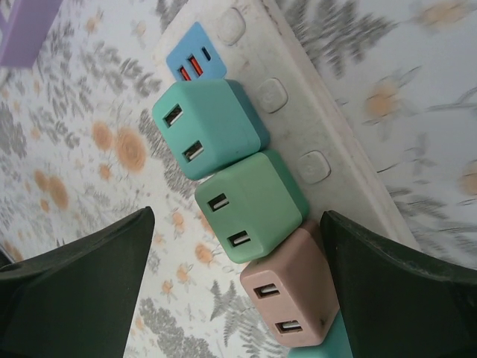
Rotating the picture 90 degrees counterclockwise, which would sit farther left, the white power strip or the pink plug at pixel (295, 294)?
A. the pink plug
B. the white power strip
B
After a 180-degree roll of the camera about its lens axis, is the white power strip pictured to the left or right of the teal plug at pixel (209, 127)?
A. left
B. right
A
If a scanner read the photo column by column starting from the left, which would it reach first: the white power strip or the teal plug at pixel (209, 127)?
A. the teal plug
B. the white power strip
A
